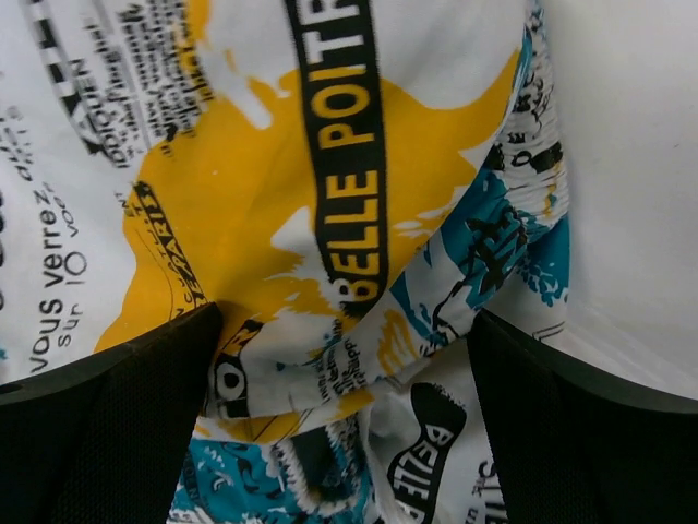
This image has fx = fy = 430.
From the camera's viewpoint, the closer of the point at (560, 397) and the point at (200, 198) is the point at (560, 397).
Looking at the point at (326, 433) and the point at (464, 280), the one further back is the point at (326, 433).
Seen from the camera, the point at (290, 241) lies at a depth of 115 millimetres.
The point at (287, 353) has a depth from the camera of 127 millimetres.
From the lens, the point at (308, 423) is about 134 millimetres away.
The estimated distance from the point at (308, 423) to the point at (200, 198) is 75 millimetres.
